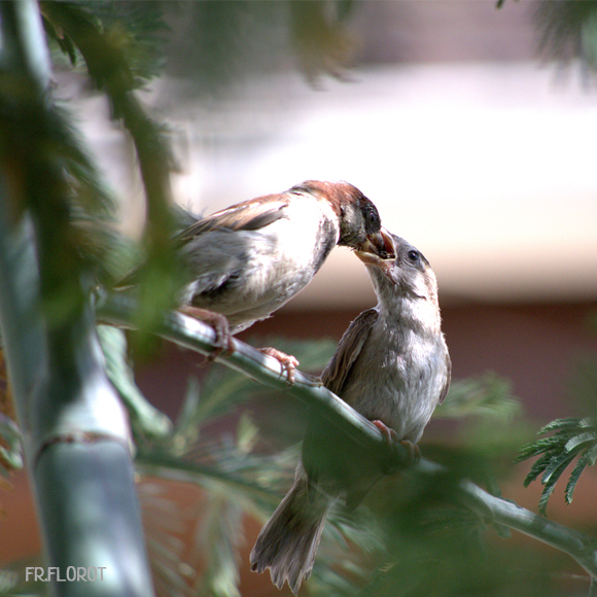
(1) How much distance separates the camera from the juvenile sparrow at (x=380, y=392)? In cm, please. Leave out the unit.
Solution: 37.7
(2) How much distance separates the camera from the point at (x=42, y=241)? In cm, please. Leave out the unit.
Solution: 17.7
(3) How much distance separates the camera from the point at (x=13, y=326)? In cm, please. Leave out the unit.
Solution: 20.4
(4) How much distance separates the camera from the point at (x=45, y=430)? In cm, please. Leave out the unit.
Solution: 20.6
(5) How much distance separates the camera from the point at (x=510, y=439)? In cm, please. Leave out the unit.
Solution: 18.0
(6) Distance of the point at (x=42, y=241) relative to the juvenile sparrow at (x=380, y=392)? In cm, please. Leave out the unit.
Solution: 21.9
